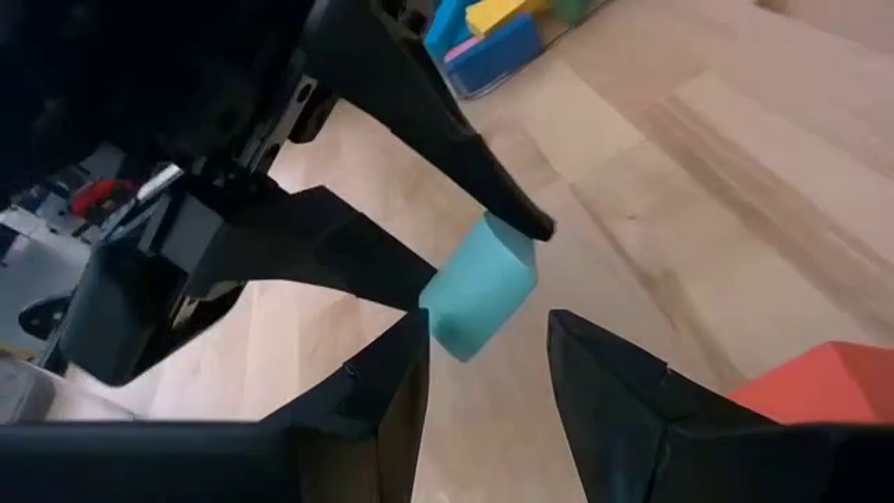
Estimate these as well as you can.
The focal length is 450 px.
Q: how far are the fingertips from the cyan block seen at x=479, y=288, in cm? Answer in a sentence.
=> The gap between the jaw tips and the cyan block seen at x=479, y=288 is about 1.2 centimetres.
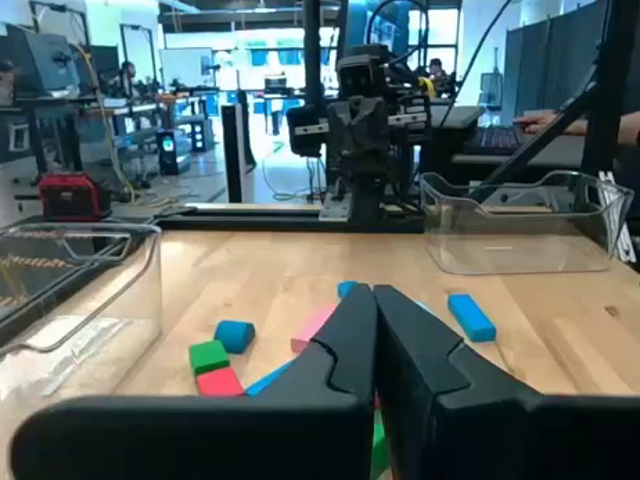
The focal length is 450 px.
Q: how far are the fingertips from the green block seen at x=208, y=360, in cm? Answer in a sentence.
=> The gap between the jaw tips and the green block seen at x=208, y=360 is about 30.8 centimetres.
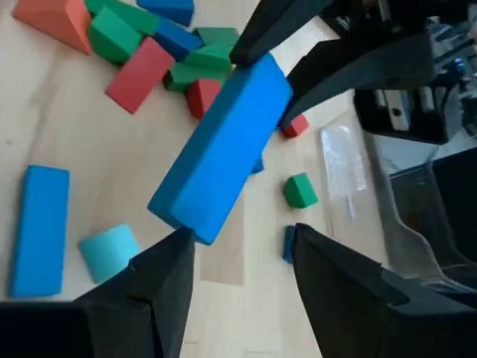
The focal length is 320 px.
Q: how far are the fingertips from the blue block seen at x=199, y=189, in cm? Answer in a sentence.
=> The gap between the jaw tips and the blue block seen at x=199, y=189 is about 2.2 centimetres.
